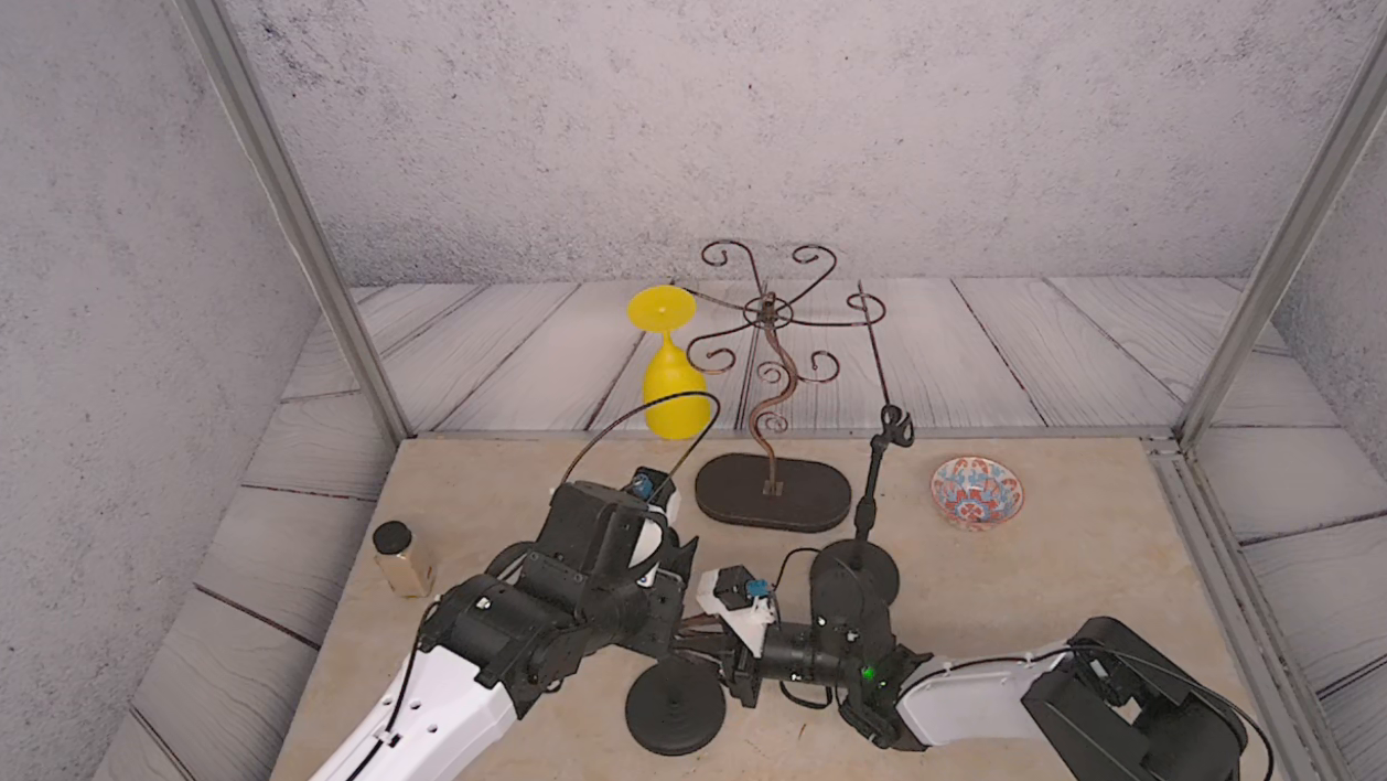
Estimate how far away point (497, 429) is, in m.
1.277
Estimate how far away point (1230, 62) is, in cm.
87.9
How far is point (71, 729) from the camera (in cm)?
66.3
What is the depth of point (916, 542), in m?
1.110
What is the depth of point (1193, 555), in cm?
111.7
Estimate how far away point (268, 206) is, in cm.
95.6
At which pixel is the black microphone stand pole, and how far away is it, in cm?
(867, 502), 96.6 cm
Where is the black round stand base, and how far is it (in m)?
(856, 578), 0.742 m
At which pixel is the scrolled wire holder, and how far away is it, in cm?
(775, 310), 92.0 cm
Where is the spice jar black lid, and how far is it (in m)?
(390, 536), 0.999 m
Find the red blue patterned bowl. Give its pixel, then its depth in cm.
(974, 492), 114.9 cm
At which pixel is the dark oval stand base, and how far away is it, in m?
(813, 495), 1.170 m
